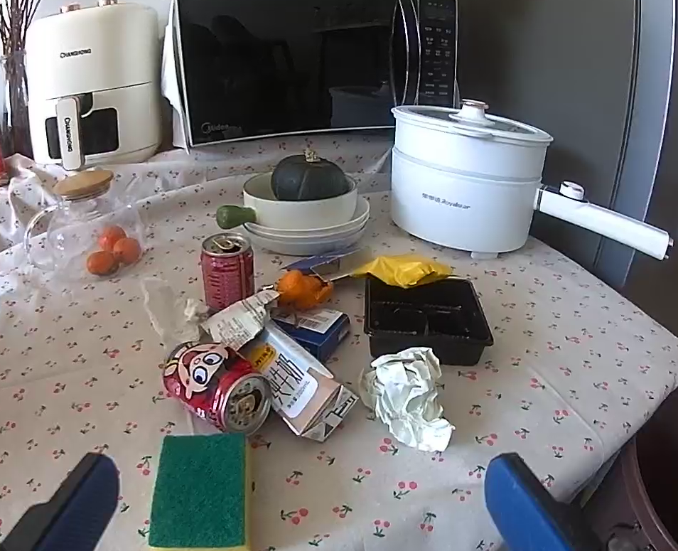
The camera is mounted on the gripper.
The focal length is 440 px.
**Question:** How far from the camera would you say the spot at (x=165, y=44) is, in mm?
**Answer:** 564 millimetres.

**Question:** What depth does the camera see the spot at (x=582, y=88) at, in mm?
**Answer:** 624 millimetres.

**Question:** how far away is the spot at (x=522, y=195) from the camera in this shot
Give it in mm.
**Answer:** 552 millimetres.

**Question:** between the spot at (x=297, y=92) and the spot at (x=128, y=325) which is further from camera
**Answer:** The spot at (x=297, y=92).

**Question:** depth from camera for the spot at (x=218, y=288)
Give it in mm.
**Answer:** 410 millimetres.

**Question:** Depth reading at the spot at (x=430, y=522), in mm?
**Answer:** 248 millimetres.

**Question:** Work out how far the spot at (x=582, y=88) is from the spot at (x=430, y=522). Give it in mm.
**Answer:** 717 millimetres.

